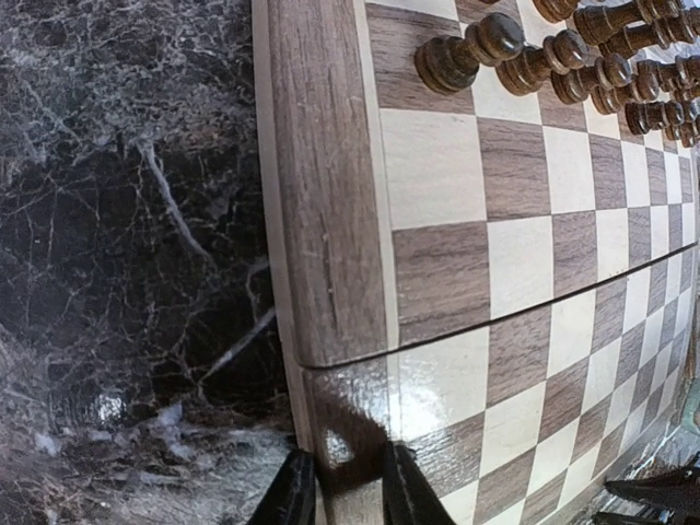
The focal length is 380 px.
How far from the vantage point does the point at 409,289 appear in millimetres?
91

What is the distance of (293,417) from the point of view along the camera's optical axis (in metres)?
0.105

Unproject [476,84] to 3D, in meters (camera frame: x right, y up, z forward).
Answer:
(0.038, 0.050, 0.093)

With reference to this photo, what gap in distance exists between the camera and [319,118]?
0.257 feet

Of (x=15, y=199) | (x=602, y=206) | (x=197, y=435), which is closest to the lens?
(x=15, y=199)

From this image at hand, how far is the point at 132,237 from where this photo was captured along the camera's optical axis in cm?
8.9

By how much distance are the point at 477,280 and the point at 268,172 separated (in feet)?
0.203

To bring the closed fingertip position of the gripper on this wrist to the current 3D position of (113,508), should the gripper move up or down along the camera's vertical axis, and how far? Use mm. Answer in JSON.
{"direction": "down", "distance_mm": 27}

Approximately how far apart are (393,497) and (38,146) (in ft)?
0.406

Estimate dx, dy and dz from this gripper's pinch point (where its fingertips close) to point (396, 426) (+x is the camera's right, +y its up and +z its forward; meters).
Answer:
(0.013, 0.010, 0.002)

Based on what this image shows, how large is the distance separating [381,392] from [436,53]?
0.281ft

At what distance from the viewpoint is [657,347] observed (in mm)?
164

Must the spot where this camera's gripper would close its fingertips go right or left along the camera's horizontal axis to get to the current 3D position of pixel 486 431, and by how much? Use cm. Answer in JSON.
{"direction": "right", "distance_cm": 4.5}

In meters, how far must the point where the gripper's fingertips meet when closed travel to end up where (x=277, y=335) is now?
0.042

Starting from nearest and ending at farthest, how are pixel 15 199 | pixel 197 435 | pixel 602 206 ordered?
1. pixel 15 199
2. pixel 197 435
3. pixel 602 206

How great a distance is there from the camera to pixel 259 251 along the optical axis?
102 mm

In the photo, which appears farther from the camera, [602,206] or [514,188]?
[602,206]

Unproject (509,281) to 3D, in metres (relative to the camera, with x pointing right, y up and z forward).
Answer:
(0.050, -0.005, 0.104)

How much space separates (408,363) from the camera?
93 mm

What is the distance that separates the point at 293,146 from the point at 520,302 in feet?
0.265

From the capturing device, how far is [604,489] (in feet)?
0.545

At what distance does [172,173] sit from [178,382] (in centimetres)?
5.8

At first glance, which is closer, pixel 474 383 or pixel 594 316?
pixel 474 383

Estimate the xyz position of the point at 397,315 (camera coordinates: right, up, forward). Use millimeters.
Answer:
(14, -13, 90)

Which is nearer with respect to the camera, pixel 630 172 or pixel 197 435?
pixel 197 435

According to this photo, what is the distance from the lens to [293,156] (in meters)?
0.077

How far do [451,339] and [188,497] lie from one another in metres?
0.097
